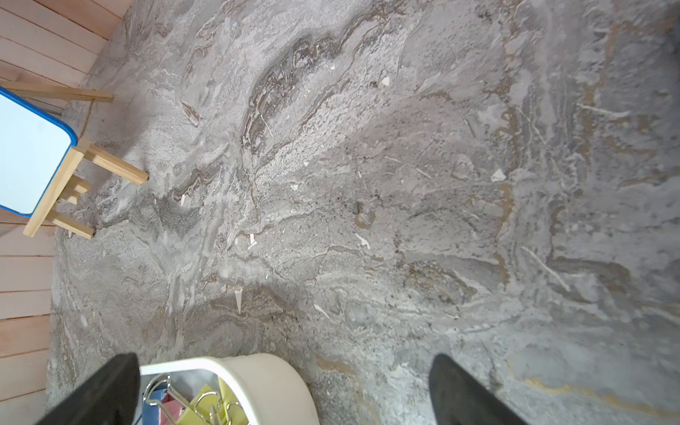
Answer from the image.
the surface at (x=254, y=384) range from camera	17.5 cm
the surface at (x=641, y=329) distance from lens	14.8 cm
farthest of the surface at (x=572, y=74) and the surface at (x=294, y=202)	the surface at (x=294, y=202)
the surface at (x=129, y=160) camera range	40.1 cm
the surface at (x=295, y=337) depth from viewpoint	22.8 cm
